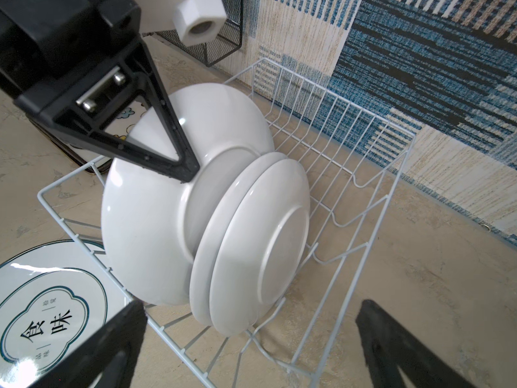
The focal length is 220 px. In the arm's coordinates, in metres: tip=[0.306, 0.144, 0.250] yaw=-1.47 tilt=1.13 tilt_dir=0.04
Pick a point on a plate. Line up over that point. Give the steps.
Plate: at (265, 237)
Spot straight below the gripper: (227, 352)
Offset right in the image ~ 0.022 m
Offset up in the image ~ 0.071 m
Image right, in the arm's axes = (cos(yaw), sin(yaw)) = (cos(-1.47), sin(-1.47)) = (0.101, -0.995)
Image up, in the arm's axes = (-sin(yaw), cos(yaw)) = (0.995, 0.101)
Move = offset right * image right + offset up * image up = 0.022 * (0.101, -0.995) + 0.071 * (0.995, 0.101) = (0.073, -0.015) m
Goal = tip + move = (0.306, 0.144) + (0.073, -0.015) = (0.379, 0.129) m
Length of the move = sqrt(0.073**2 + (-0.015)**2) = 0.075 m
Lined up before the move (within 0.02 m)? 0.075 >= 0.02, so no
